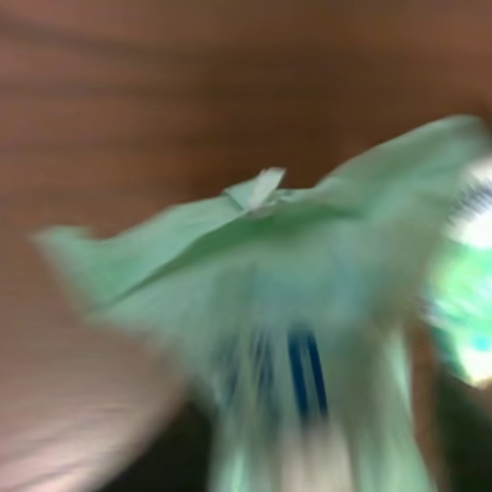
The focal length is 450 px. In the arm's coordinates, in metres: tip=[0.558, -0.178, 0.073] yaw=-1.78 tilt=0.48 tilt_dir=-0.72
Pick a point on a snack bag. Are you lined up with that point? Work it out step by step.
Snack bag: pixel (264, 280)
Spot straight below the gripper: (265, 335)
Offset right in the picture ≈ -0.003 m
Offset up in the picture ≈ 0.022 m
Picture right, in the arm's axes = (cos(yaw), sin(yaw)) = (cos(-1.78), sin(-1.78)) = (-0.208, -0.978)
Picture up, in the arm's axes = (-sin(yaw), cos(yaw)) = (0.978, -0.208)
Move = offset right × picture right + offset up × picture up = -0.003 × (-0.208, -0.978) + 0.022 × (0.978, -0.208) = (0.022, -0.002) m
Target = tip + move = (0.558, -0.178) + (0.022, -0.002) = (0.580, -0.180) m
Length of the move = √(0.022² + (-0.002)²) = 0.022 m
Lined up (within 0.02 m)? 0.022 ≥ 0.02, so no
